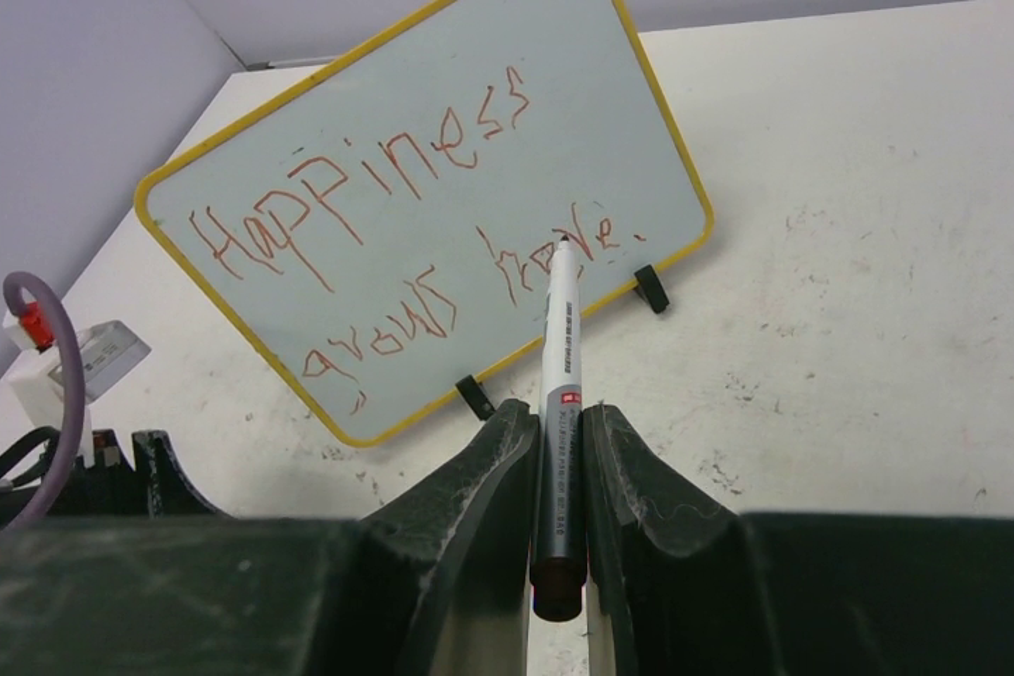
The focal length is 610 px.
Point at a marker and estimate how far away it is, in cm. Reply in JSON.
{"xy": [556, 548], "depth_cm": 10.6}
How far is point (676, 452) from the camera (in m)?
0.376
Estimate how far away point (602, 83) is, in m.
0.368
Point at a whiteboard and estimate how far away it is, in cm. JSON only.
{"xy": [362, 217], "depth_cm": 36.4}
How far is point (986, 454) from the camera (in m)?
0.323
